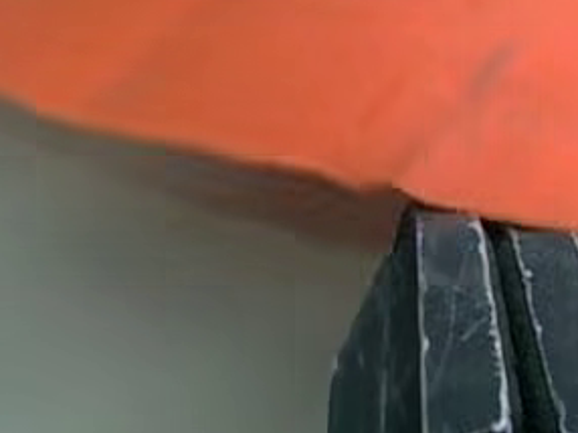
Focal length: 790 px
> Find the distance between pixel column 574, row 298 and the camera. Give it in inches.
Maybe 2.6 in.
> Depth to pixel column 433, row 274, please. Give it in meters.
That's 0.071 m.
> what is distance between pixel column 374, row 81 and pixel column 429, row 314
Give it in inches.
My estimate is 1.9 in.
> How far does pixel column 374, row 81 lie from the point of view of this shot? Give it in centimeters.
Pixel column 374, row 81 sits about 10.6 cm away.
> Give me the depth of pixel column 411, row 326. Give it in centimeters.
6.7 cm.
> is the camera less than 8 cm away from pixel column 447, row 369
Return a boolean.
true
